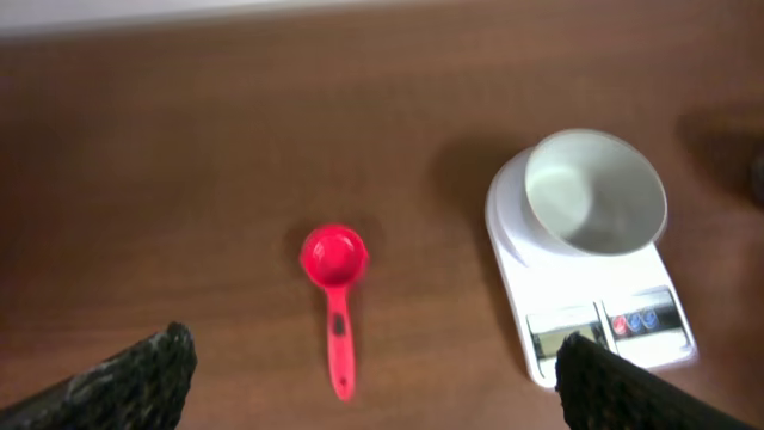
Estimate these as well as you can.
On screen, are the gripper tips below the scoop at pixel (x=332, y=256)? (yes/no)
yes

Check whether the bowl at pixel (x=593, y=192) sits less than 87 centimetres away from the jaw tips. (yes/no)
yes

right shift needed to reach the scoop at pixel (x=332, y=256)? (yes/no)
no

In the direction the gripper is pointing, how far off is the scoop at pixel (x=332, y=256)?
25.6 centimetres

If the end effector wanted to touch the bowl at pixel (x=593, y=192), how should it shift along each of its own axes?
right: 21.0 centimetres; down: 7.6 centimetres; forward: 28.5 centimetres

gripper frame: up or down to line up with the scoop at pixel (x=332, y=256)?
down

